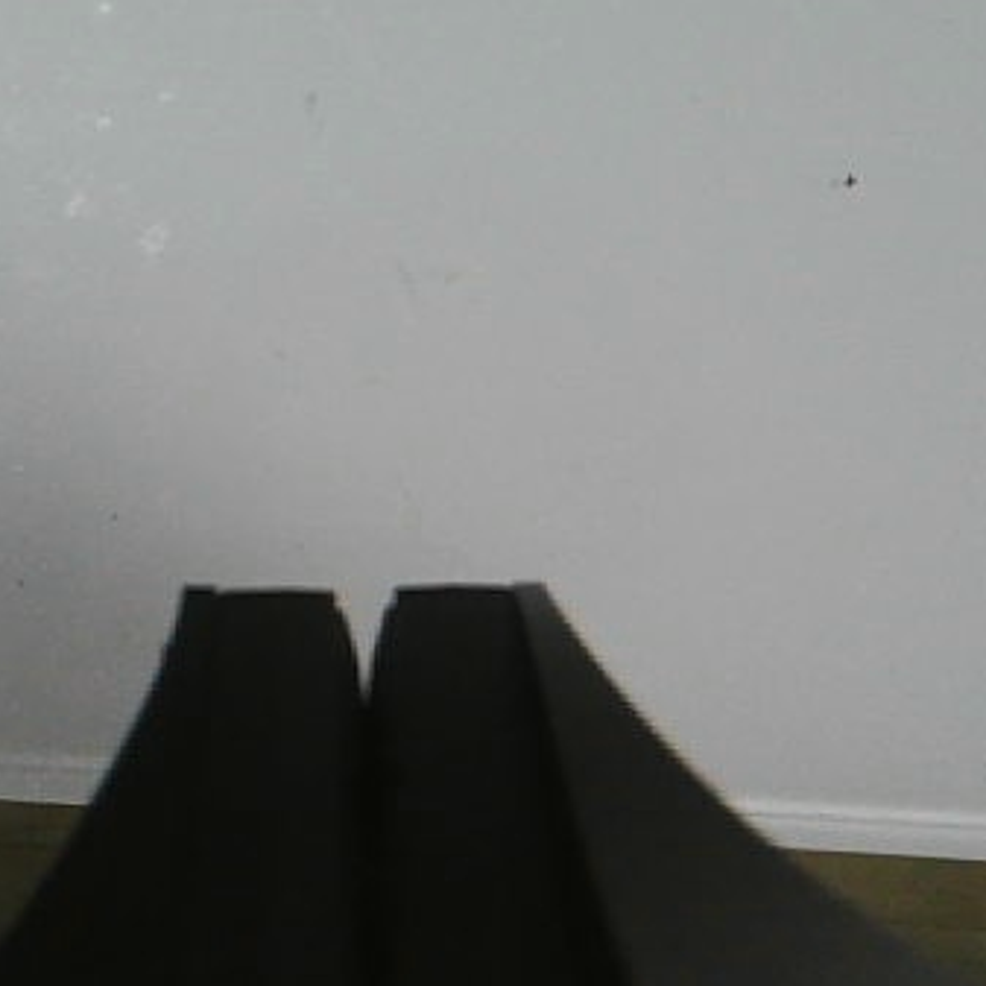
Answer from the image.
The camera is 34.5 cm above the table.
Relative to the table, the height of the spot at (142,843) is 25.9 cm.
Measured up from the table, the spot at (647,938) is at 27.0 cm.
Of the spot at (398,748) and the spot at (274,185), the spot at (274,185) is lower.
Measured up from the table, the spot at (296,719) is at 25.0 cm.
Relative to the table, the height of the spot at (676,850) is 26.4 cm.
